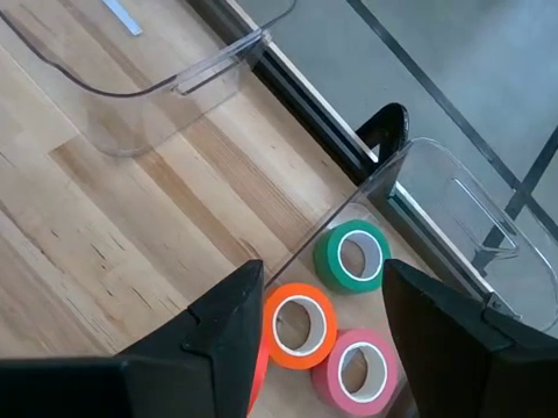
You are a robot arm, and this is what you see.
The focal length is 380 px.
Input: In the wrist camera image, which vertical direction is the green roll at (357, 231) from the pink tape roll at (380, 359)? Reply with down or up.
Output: Up
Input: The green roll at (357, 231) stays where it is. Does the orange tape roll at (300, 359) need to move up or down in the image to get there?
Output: Up
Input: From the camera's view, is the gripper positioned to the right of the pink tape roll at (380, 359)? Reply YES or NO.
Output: NO
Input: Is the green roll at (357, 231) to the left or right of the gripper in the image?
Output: Right
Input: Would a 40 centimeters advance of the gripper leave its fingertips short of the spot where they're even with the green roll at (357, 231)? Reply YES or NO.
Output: NO
